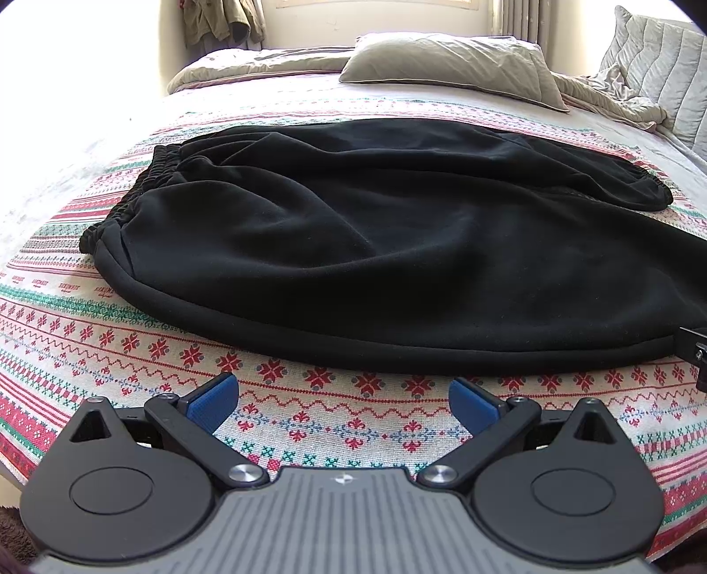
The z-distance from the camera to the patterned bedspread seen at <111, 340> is 202 mm.
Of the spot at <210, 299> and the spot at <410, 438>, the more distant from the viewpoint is the spot at <210, 299>.
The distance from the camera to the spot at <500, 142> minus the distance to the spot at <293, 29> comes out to -1443 mm.
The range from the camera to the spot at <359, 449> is 153 mm.
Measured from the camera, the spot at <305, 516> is 50 mm away.
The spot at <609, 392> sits 157 mm from the camera.
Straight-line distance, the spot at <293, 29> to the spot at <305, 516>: 2756 mm.
